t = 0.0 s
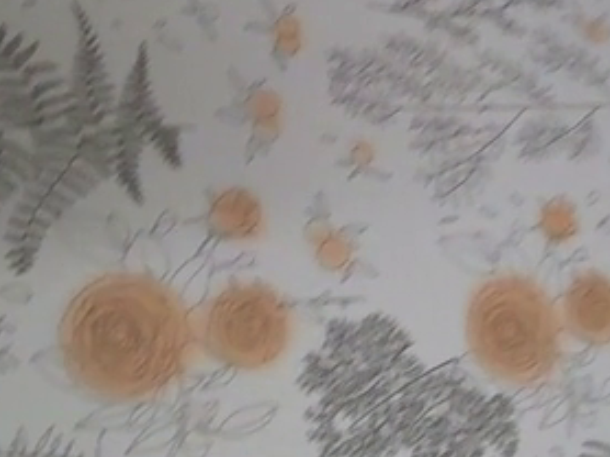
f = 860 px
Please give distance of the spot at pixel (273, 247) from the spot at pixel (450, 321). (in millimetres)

approx 74 mm

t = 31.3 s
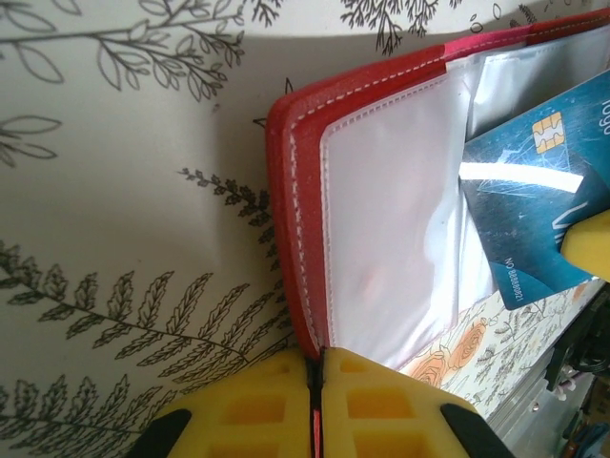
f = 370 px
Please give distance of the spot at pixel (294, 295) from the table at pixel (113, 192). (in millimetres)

My estimate is 42 mm.

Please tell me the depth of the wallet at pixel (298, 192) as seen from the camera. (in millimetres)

Roughly 71 mm.

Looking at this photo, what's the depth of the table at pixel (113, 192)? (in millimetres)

Approximately 57 mm.

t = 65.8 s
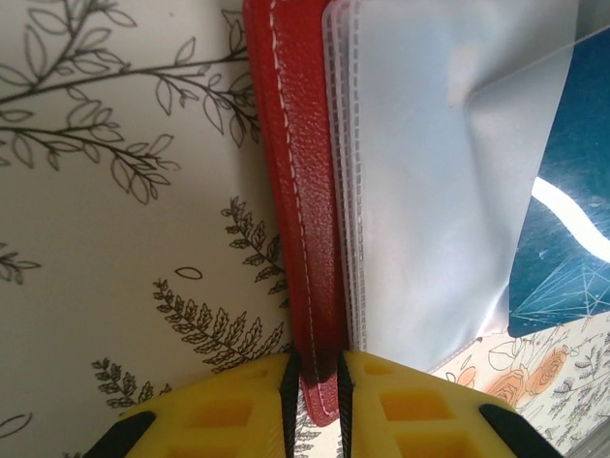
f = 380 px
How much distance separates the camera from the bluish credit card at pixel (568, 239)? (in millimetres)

The depth is 142 mm.

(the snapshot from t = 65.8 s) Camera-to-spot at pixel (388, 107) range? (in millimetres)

It's 78 mm away.

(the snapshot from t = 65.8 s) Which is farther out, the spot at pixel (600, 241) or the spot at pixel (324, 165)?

The spot at pixel (600, 241) is further.

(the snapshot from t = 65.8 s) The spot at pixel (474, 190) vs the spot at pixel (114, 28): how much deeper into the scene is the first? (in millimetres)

Estimated 54 mm.

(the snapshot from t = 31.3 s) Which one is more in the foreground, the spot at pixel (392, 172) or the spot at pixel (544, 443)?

Going with the spot at pixel (392, 172).

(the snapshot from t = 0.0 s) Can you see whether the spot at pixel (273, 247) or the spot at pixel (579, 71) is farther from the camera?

The spot at pixel (579, 71) is deeper.

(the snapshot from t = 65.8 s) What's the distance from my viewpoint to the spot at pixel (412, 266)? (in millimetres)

That's 103 mm.

